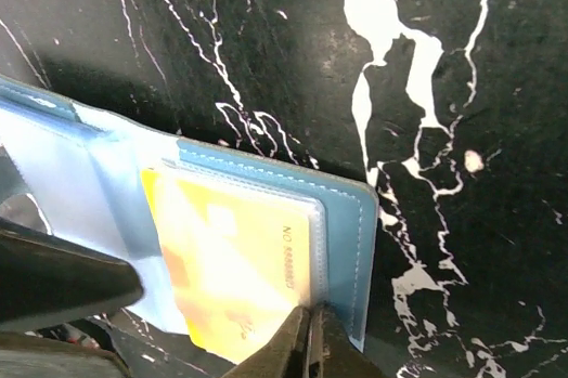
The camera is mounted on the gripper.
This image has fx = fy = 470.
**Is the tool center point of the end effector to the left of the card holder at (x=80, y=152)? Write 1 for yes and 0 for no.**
0

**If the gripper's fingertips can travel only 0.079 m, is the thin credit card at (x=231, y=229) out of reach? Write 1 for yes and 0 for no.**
0

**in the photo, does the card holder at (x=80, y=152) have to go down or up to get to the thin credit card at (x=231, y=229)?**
down

